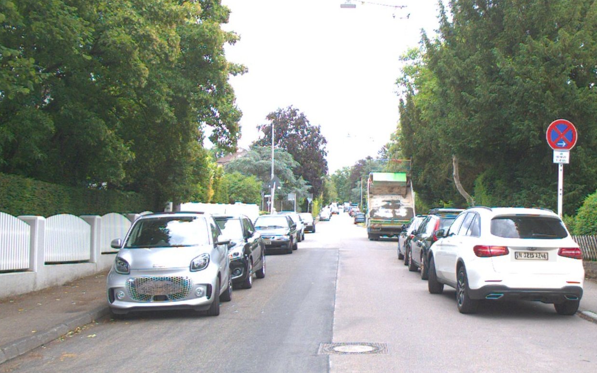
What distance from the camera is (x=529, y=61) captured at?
24156 mm

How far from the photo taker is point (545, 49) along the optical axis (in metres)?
23.6

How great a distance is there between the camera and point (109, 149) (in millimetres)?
17756

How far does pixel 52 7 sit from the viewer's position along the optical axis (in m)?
11.7

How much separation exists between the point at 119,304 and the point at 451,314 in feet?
16.5

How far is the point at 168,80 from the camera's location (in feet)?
62.0

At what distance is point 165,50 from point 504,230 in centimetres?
875

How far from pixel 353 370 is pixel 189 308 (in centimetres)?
481

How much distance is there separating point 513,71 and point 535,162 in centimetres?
357

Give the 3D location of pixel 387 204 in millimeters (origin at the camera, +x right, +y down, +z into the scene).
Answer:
(4873, 961, 42376)

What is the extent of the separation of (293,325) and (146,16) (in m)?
6.96

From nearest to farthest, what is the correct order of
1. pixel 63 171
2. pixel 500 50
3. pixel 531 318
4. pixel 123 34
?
pixel 531 318, pixel 123 34, pixel 63 171, pixel 500 50

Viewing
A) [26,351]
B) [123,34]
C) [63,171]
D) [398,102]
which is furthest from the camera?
[398,102]

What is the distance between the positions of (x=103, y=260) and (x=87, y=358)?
33.8 ft

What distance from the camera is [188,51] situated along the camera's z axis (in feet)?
62.2

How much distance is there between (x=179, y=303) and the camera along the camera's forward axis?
11.6 meters

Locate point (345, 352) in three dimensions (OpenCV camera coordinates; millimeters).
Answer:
(503, 1710, 8332)

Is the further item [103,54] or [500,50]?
[500,50]

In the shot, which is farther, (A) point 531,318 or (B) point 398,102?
(B) point 398,102

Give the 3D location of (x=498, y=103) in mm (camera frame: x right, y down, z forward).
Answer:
(7563, -3018, 29005)

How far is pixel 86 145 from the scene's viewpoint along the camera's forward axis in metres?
21.3

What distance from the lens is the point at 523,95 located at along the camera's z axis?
23909 mm
